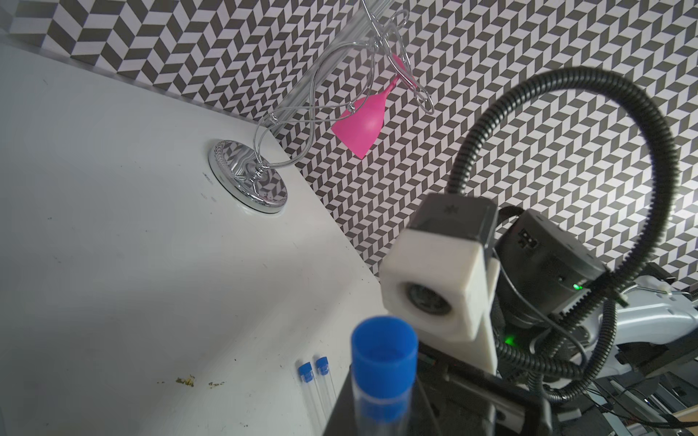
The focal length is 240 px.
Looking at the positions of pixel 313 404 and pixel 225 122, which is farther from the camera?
pixel 225 122

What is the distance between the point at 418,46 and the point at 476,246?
0.696 meters

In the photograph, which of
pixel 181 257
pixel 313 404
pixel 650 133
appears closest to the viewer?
pixel 650 133

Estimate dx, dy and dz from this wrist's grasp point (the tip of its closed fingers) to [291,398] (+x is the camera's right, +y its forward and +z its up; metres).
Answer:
(-0.092, 0.195, -0.134)

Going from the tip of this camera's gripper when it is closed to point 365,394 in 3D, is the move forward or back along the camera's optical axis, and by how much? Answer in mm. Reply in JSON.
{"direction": "back", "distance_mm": 40}

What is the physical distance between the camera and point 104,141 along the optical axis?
28.1 cm

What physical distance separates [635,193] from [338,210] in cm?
72.5

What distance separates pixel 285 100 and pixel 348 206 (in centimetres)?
31.6

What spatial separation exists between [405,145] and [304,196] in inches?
11.83

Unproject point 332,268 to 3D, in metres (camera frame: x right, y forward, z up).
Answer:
(-0.077, 0.529, -0.075)

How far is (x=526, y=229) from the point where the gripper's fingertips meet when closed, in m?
0.142

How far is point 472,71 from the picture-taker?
1.944ft

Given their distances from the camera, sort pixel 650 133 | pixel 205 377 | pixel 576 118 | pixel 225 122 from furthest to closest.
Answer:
pixel 576 118
pixel 225 122
pixel 205 377
pixel 650 133

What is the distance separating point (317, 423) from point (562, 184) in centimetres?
69.0

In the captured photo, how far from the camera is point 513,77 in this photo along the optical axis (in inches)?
22.64

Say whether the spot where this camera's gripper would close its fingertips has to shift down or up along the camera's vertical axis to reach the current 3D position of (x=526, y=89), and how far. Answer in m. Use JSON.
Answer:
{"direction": "up", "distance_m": 0.110}

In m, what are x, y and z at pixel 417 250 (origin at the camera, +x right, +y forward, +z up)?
(0.016, 0.080, -0.006)

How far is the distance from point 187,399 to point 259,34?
55.8 cm

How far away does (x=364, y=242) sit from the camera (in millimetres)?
742

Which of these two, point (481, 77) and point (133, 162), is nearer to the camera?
point (133, 162)

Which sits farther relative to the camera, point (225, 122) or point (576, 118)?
point (576, 118)

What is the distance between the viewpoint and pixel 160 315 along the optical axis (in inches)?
9.05

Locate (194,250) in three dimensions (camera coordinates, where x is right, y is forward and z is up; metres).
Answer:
(-0.211, 0.295, -0.021)

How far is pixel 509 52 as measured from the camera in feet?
1.865

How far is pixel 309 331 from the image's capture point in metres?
0.372

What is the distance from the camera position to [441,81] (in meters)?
0.611

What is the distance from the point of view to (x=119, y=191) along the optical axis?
0.864 ft
